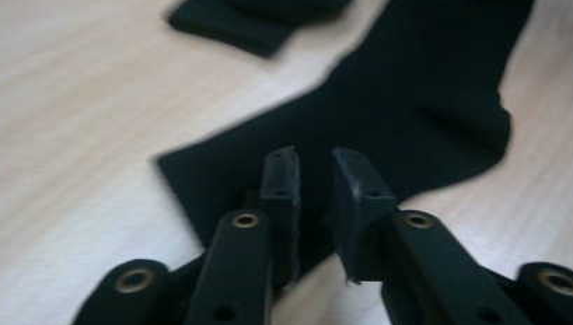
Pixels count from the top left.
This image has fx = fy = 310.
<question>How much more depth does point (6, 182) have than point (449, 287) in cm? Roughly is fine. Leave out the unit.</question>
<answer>8</answer>
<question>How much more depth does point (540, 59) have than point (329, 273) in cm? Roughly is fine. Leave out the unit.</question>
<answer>6</answer>
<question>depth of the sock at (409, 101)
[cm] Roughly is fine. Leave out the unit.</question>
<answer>15</answer>
